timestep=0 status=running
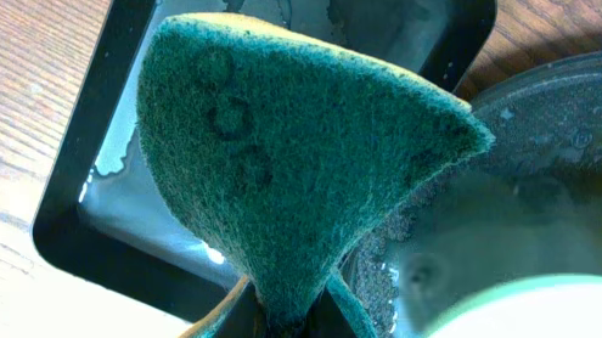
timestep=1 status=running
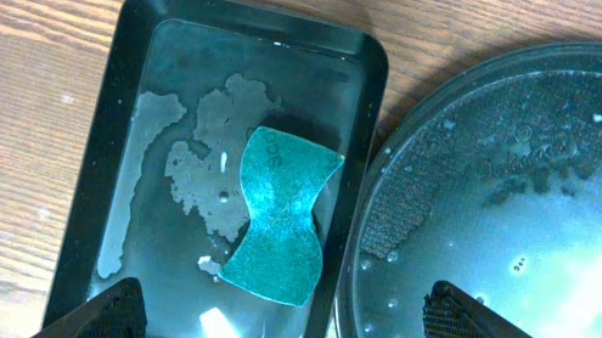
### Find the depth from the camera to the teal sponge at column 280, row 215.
~0.27 m

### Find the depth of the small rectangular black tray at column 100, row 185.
~0.28 m

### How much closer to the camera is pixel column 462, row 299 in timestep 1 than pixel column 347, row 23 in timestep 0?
0.16 m

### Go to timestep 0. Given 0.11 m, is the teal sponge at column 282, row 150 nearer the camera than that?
Yes

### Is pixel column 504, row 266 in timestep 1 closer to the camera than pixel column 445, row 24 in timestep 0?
No

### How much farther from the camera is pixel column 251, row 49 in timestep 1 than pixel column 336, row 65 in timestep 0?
0.24 m

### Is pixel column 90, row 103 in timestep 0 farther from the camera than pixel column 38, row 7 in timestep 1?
No

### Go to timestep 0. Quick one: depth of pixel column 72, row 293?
~0.30 m

